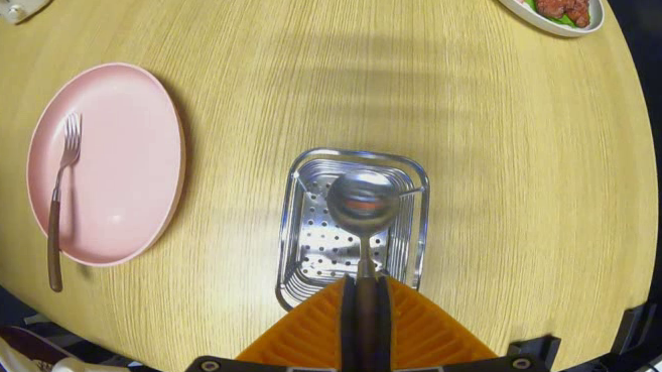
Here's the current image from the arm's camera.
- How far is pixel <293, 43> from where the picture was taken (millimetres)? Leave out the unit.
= 285
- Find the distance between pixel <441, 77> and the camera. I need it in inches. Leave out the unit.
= 11.0
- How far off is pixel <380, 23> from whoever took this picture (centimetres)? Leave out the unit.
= 28.8
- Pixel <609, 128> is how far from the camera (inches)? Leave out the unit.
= 10.7
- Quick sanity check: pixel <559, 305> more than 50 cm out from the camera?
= no
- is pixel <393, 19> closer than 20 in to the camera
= yes
